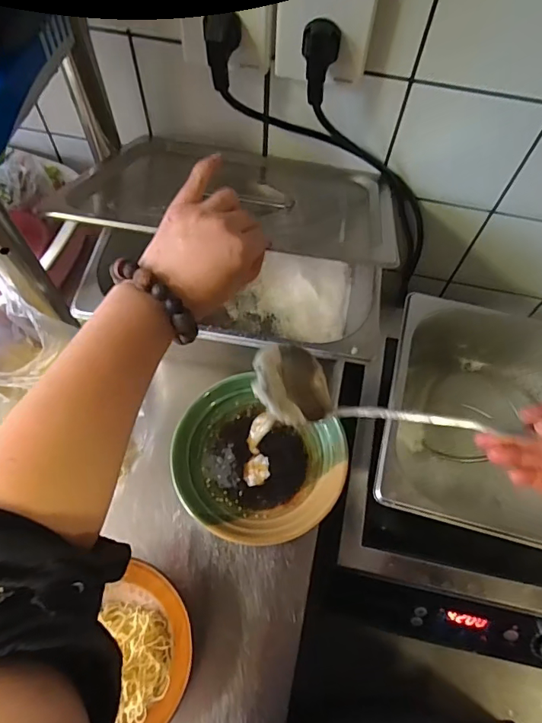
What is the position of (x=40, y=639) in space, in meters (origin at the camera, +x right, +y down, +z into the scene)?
(-0.091, 0.110, 0.190)

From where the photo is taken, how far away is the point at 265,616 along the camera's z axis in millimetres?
500

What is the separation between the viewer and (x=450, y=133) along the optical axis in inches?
21.36

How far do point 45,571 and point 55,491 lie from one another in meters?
0.047

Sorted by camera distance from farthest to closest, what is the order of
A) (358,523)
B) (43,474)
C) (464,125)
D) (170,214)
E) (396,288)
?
(396,288)
(358,523)
(464,125)
(170,214)
(43,474)

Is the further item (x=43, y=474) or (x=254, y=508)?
(x=254, y=508)

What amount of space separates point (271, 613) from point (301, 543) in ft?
0.253

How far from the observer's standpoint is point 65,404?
0.264 m

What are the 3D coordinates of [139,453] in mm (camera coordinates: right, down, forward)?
(-157, 110, 574)

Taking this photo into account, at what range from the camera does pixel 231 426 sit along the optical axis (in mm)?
551

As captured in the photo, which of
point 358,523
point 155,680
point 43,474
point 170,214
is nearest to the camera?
point 43,474

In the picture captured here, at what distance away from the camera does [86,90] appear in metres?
0.509

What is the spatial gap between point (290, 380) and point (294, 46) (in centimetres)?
32.0

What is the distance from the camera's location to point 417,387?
648 mm

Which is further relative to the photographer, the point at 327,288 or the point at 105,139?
the point at 327,288

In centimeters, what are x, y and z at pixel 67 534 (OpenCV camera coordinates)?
(-10.4, 8.8, 24.4)

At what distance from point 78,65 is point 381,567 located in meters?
0.646

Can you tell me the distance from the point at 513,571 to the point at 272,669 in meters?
0.283

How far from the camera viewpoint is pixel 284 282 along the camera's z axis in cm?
66.3

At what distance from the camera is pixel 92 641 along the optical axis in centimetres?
21.5

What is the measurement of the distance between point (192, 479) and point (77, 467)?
26.7cm

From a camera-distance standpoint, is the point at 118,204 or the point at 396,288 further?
the point at 396,288

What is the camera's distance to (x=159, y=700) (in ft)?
1.450
